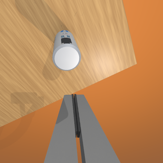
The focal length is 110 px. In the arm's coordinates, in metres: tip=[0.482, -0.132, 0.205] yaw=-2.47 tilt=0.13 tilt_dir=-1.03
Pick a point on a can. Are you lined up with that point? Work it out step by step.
Can: at (66, 51)
Spot straight below the gripper: (67, 56)
Error right in the picture ≈ -0.002 m
Error up in the picture ≈ 0.008 m
Picture right, in the arm's axes = (cos(yaw), sin(yaw)) = (cos(-2.47), sin(-2.47)) = (-0.783, -0.622)
Picture up, in the arm's axes = (-sin(yaw), cos(yaw)) = (0.622, -0.783)
Move = error right * picture right + error up * picture up = -0.002 * (-0.783, -0.622) + 0.008 * (0.622, -0.783) = (0.007, -0.005) m
New position = tip + move = (0.482, -0.132) + (0.007, -0.005) = (0.489, -0.137) m
Length of the move = sqrt(0.007^2 + (-0.005)^2) = 0.009 m
Lined up (within 0.02 m)? 0.009 < 0.02, so yes
